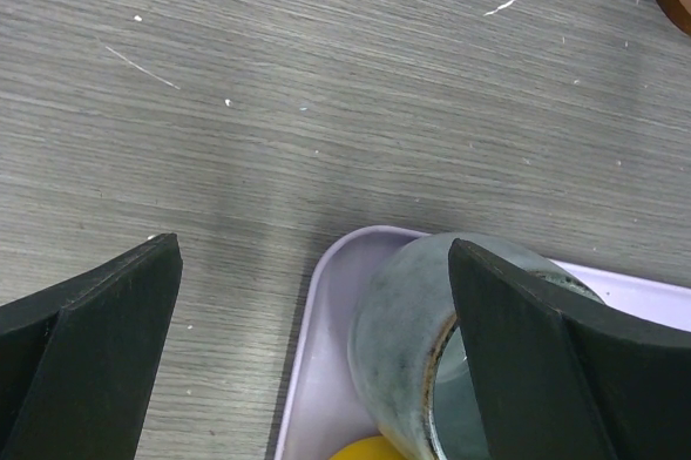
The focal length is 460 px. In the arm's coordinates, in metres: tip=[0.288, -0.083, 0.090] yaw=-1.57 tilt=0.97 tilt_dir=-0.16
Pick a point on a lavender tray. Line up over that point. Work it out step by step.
Lavender tray: at (326, 418)
Where the gripper would land: (279, 239)
Error right in the picture ≈ 0.024 m
Error up in the picture ≈ -0.087 m
Picture right, in the arm's axes = (cos(yaw), sin(yaw)) = (cos(-1.57), sin(-1.57)) = (0.001, -1.000)
Picture up, in the arm's axes = (-sin(yaw), cos(yaw)) = (1.000, 0.001)
Move = error right × picture right + error up × picture up = 0.024 × (0.001, -1.000) + (-0.087) × (1.000, 0.001) = (-0.087, -0.024) m
New position = tip + move = (0.288, -0.083) + (-0.087, -0.024) = (0.201, -0.107) m
Length of the move = √((-0.087)² + (-0.024)²) = 0.090 m
Lined up already (within 0.02 m)? 0.090 ≥ 0.02, so no
